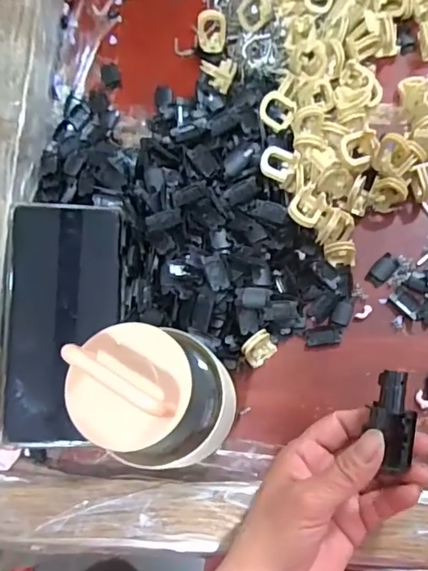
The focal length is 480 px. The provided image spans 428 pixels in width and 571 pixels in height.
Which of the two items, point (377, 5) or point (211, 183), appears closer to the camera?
point (211, 183)

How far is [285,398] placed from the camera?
31.4 cm

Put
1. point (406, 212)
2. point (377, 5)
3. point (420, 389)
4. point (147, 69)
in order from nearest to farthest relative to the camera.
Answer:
point (420, 389) < point (406, 212) < point (377, 5) < point (147, 69)

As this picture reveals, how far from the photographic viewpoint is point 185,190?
1.116 ft

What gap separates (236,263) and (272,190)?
0.188 feet

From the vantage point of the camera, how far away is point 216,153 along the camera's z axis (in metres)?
0.350

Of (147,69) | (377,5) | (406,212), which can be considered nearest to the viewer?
(406,212)

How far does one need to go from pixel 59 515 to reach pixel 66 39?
37.1 centimetres

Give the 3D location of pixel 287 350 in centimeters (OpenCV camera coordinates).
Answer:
(5.1, 4.5, 32.2)

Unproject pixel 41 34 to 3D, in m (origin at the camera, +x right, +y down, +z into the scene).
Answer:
(-0.125, -0.183, 0.413)

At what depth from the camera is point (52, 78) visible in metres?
0.419

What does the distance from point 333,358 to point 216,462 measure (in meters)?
0.107

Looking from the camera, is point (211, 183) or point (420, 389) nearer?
point (420, 389)

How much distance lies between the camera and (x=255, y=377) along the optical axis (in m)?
0.320

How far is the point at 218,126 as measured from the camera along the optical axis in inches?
13.97

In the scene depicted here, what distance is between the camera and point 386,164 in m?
0.341

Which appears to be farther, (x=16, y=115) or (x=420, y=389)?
(x=16, y=115)

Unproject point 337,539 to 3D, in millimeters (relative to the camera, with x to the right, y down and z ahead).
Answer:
(67, 139, 237)

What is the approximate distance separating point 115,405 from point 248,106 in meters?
0.237

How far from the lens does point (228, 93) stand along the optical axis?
0.380 meters

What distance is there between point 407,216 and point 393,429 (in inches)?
6.67

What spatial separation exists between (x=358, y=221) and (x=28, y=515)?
0.299m

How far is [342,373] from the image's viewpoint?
0.311 m
